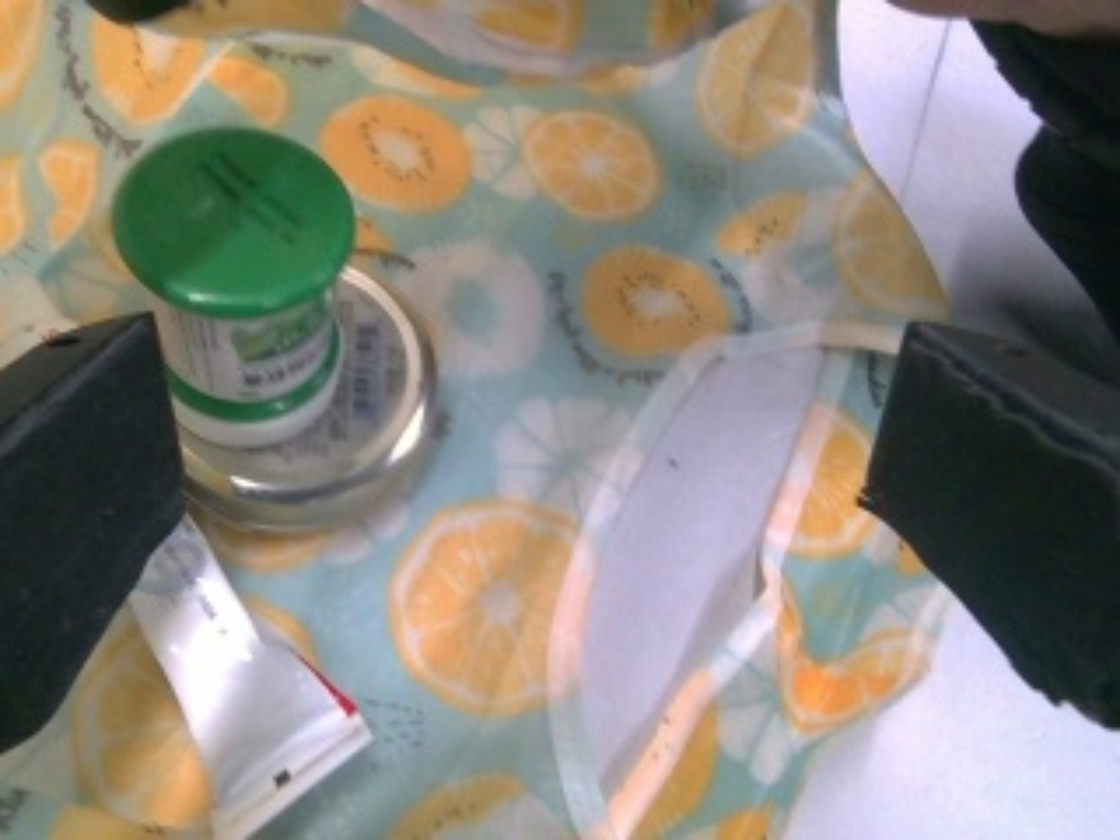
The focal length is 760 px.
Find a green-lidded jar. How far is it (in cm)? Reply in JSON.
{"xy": [232, 211], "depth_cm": 13.0}
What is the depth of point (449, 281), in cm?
22.6
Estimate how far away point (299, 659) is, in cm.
15.7
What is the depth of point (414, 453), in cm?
18.1
